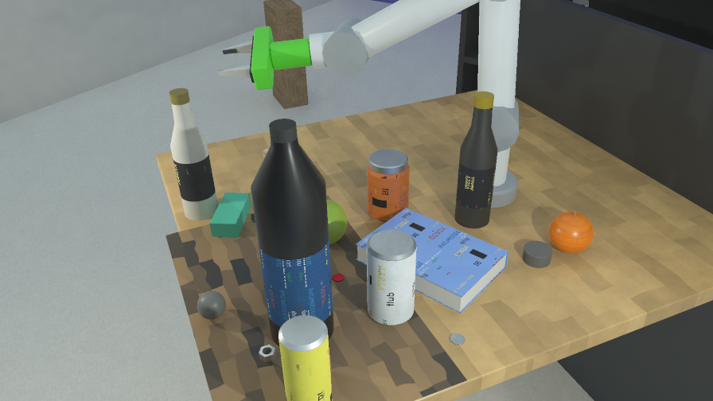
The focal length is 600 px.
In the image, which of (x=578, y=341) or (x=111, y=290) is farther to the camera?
(x=111, y=290)

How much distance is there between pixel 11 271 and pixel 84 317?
1.290 feet

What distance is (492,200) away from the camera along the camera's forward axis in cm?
105.8

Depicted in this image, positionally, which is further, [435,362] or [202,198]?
[202,198]

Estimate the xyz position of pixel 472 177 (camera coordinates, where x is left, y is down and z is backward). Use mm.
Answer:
(-188, -38, -970)

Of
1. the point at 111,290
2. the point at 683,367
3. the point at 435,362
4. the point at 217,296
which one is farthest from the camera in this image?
the point at 111,290

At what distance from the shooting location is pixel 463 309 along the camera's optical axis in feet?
2.804

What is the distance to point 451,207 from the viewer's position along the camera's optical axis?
3.541 ft

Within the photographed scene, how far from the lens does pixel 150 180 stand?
2.432 m

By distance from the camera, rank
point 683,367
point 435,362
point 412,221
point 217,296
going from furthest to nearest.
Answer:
1. point 683,367
2. point 412,221
3. point 217,296
4. point 435,362

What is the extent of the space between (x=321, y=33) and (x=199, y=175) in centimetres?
33.1

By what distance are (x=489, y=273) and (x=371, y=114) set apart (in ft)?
2.084

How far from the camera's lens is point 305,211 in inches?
26.78

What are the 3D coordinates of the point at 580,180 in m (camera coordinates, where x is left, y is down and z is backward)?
(-0.430, -0.039, -1.149)

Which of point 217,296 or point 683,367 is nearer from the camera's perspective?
point 217,296

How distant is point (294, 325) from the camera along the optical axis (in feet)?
2.125

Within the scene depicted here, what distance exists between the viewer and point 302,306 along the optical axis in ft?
2.466

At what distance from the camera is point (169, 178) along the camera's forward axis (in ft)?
3.896

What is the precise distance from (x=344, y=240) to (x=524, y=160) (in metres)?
0.448

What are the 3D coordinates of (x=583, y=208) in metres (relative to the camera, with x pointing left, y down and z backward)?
(-0.405, 0.013, -1.068)

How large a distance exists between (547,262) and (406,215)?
23.8 centimetres

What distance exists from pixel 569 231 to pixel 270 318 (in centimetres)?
47.4

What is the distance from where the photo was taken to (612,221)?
1031 millimetres
